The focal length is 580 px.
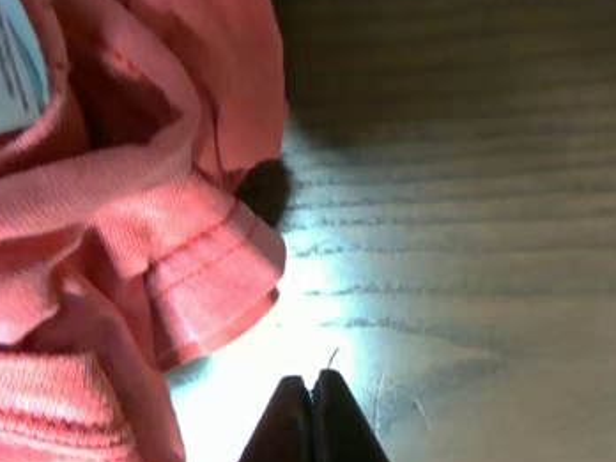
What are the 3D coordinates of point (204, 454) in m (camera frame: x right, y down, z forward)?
(-0.029, 0.063, 0.166)

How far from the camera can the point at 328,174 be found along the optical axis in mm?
133

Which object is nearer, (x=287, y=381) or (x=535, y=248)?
(x=287, y=381)

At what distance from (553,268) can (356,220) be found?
0.166 ft

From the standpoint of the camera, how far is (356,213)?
137 mm

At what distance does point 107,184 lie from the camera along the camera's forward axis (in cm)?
8.6

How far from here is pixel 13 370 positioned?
0.298 ft

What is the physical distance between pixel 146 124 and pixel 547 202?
94 mm

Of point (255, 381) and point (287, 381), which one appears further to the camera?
point (255, 381)

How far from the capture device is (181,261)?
11.2 cm

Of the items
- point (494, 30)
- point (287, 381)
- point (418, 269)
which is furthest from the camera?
point (418, 269)

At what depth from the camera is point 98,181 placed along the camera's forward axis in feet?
0.281

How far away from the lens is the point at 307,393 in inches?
3.36

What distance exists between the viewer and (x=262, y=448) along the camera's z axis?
69mm

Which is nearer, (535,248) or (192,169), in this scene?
(192,169)

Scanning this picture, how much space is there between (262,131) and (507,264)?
0.071 meters

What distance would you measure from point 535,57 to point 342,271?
0.066 m

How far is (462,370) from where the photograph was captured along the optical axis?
0.154 m

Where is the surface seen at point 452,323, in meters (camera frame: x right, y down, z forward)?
(0.037, 0.024, 0.149)

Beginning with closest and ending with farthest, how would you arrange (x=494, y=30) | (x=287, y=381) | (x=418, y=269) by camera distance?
(x=287, y=381)
(x=494, y=30)
(x=418, y=269)

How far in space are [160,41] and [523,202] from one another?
0.295 ft

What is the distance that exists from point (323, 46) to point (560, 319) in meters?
0.091

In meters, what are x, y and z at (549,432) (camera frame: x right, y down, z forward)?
(0.068, 0.057, 0.163)
